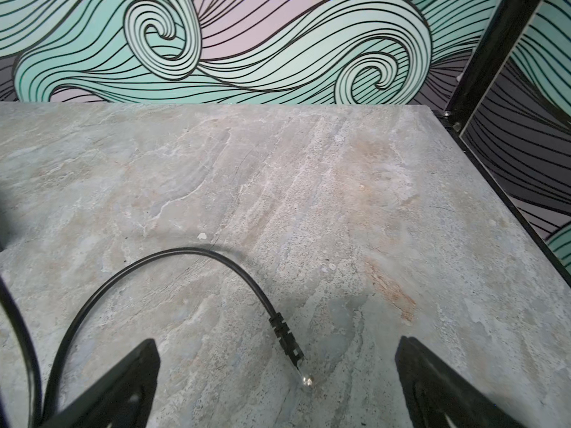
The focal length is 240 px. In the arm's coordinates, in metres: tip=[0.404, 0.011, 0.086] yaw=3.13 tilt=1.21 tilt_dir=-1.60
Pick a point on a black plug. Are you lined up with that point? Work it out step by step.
Black plug: at (290, 347)
Where the gripper would land if lowered straight down: (272, 390)
Offset right in the picture ≈ 0.013 m
Offset up in the picture ≈ 0.020 m
Picture right, in the arm's axes = (cos(yaw), sin(yaw)) = (cos(3.13), sin(3.13)) = (-1.000, 0.012)
Picture up, in the arm's axes = (-sin(yaw), cos(yaw)) = (-0.012, -1.000)
Move = offset right × picture right + offset up × picture up = 0.013 × (-1.000, 0.012) + 0.020 × (-0.012, -1.000) = (-0.013, -0.020) m
New position = tip + move = (0.404, 0.011) + (-0.013, -0.020) = (0.391, -0.009) m
Distance to move = √((-0.013)² + (-0.020)²) = 0.024 m
Lined up (within 0.02 m)? 0.024 ≥ 0.02, so no
